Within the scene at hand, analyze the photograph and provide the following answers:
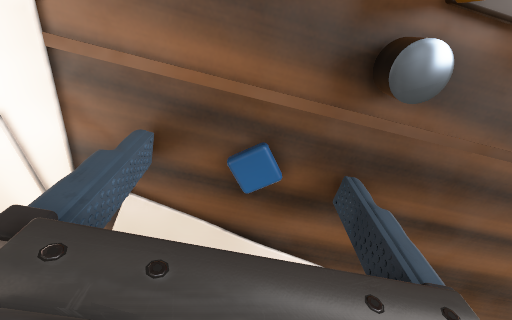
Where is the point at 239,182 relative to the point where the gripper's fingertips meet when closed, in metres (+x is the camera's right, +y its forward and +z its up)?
(-0.006, 0.001, -0.008)

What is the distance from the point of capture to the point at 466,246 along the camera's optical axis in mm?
190

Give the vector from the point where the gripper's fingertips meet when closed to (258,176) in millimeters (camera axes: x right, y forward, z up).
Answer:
(5, -1, -4)

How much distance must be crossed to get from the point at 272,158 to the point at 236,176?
2.4 centimetres

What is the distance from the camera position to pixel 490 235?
18.5 centimetres

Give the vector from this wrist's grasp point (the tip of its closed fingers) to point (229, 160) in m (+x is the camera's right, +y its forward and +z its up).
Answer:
(-0.011, -0.004, 0.005)

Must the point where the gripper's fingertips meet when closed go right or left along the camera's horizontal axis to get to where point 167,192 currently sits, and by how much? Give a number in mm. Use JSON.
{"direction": "left", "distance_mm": 53}

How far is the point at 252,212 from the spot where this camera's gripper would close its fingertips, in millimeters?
36

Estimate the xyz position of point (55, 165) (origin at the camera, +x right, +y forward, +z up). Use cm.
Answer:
(-11.7, 15.2, -0.3)

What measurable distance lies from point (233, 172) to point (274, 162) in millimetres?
24

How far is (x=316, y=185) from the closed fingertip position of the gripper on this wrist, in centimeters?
4.5

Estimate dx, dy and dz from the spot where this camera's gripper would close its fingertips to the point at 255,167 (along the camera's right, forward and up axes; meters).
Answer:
(0.003, -0.004, 0.001)

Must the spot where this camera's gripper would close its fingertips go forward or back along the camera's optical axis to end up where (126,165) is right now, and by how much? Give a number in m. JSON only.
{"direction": "back", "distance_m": 0.042}

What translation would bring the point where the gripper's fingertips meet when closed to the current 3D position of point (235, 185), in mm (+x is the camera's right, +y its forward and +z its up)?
(-9, 11, -10)

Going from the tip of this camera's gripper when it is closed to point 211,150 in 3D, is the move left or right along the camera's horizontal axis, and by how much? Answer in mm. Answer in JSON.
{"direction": "left", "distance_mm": 22}

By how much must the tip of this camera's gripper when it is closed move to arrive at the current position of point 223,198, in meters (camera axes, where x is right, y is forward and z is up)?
(-0.017, 0.016, -0.019)

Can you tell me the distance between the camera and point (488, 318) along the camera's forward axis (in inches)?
9.06

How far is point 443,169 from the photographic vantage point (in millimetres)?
160

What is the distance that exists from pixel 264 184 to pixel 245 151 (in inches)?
0.92

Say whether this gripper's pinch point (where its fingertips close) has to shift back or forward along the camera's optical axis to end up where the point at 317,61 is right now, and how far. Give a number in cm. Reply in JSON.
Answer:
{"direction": "back", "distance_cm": 2.2}
